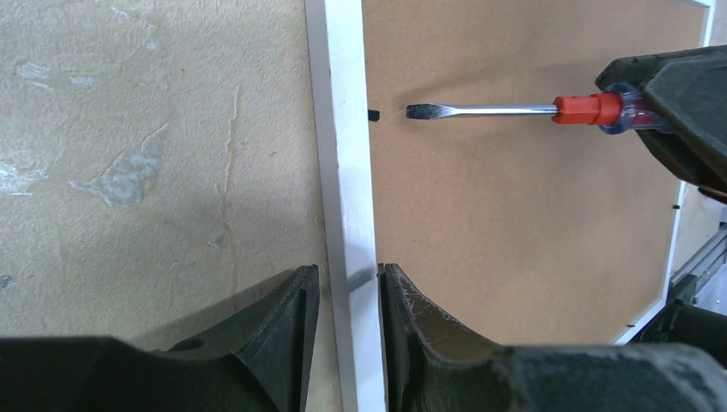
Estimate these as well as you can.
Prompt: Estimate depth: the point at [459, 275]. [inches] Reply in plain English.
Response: Somewhere near 8.2 in.

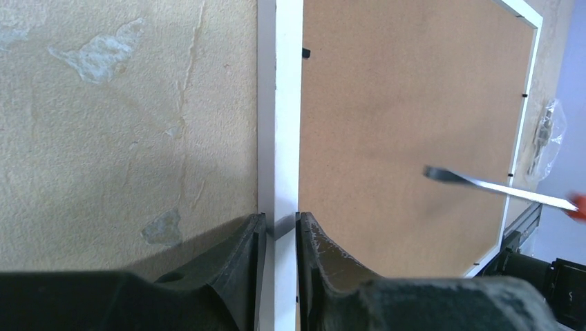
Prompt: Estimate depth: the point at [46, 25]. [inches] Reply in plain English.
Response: Somewhere near 3.5 in.

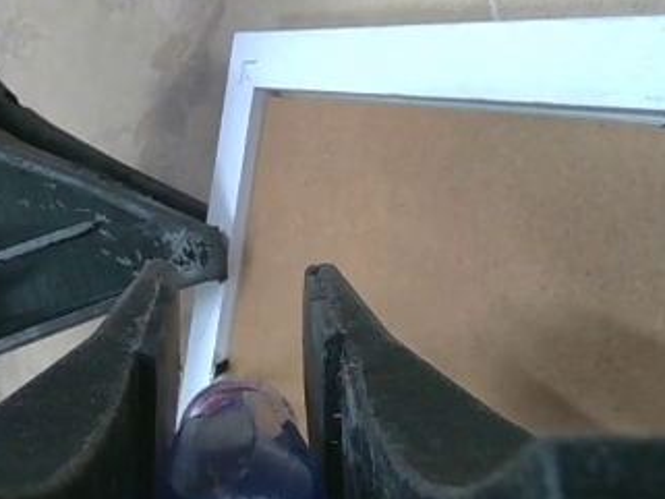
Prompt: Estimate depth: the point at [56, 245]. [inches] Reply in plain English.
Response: Somewhere near 9.2 in.

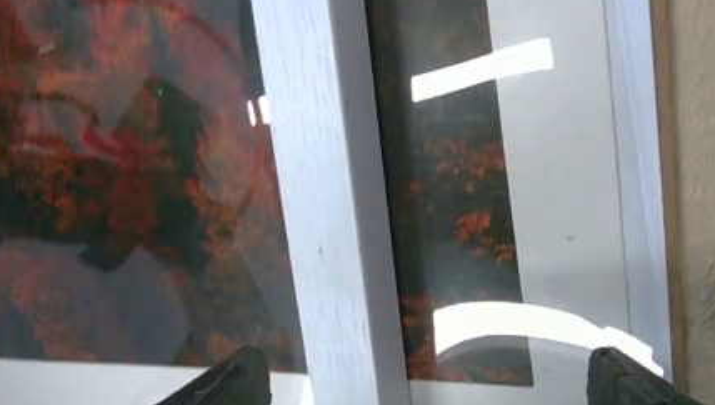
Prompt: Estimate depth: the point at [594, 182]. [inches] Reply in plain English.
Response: Somewhere near 6.2 in.

